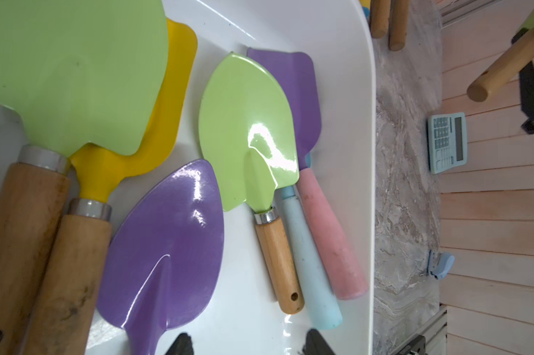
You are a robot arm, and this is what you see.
After turning this image 90 degrees to the left, is the purple shovel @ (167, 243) in the top or bottom half?

bottom

If the photo were rotated 180 degrees, which side of the purple shovel would the purple blade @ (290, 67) be on, left or right?

left

Subtracting the camera distance of the purple blade from that of the purple shovel, is the result negative or positive?

negative

